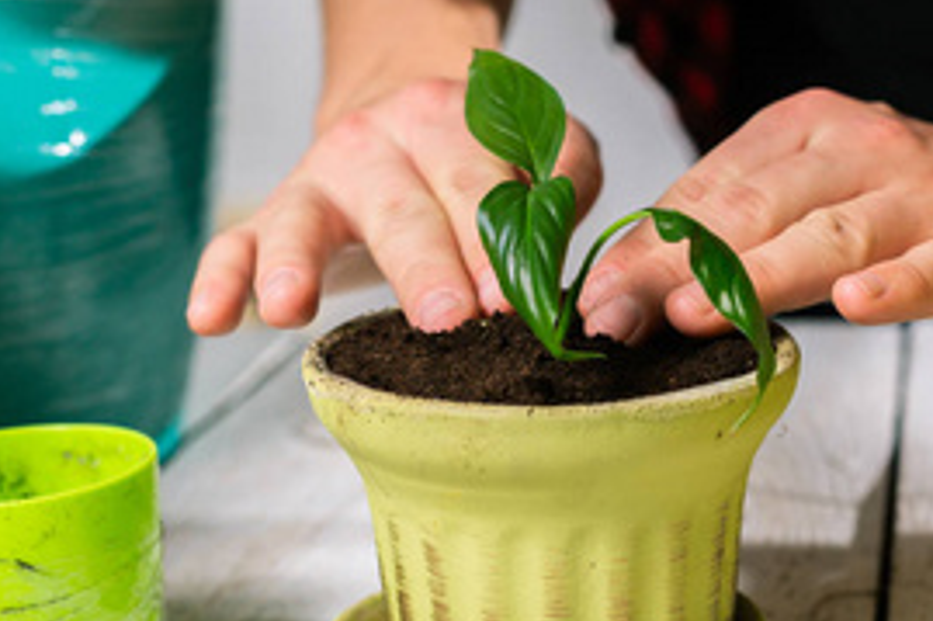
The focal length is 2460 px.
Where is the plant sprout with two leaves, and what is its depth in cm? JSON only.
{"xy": [553, 216], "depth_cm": 64.2}
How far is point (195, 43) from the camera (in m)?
0.923
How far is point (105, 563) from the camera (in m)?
0.717
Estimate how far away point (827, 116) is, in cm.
82.4
